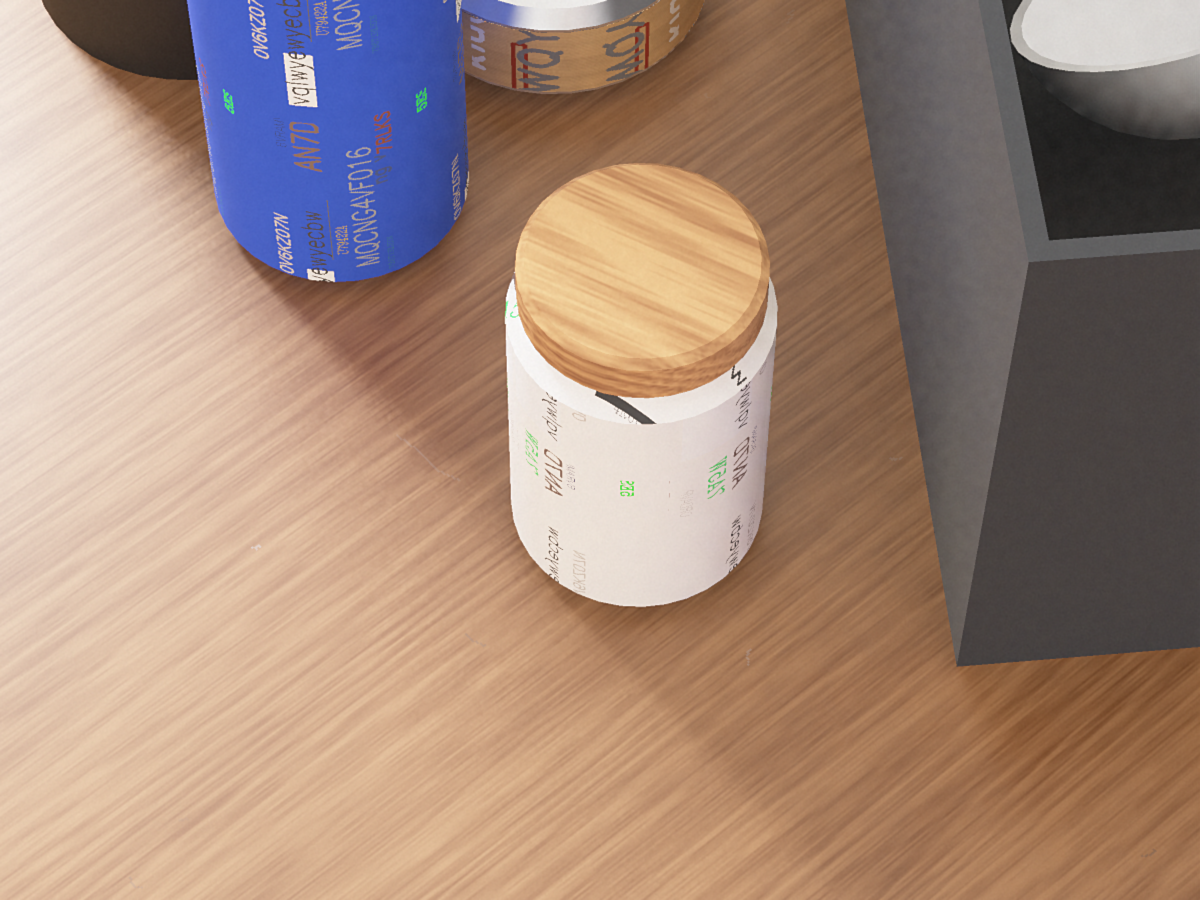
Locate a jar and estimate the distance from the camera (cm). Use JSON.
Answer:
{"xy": [639, 383], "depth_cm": 81.2}

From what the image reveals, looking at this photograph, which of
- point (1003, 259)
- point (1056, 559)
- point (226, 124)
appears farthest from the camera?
point (226, 124)

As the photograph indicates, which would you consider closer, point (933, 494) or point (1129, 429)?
point (1129, 429)

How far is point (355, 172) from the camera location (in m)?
0.904

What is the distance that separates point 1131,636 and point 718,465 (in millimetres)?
116

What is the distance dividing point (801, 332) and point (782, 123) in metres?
0.068

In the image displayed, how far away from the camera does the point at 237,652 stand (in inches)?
35.06

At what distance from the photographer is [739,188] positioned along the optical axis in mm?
967

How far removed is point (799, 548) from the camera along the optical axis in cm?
90.7

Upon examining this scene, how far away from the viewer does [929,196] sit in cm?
87.4

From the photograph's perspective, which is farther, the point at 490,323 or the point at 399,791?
the point at 490,323

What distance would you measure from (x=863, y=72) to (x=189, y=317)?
0.627 ft

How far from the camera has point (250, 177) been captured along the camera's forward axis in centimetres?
91.6

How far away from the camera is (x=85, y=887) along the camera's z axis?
85.7cm

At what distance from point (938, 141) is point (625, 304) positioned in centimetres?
9.2

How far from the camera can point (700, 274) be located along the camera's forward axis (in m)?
0.820

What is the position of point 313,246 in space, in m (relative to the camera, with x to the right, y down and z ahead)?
(-0.073, -0.052, 0.930)

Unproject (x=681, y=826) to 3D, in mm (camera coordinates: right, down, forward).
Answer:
(19, 89, 866)
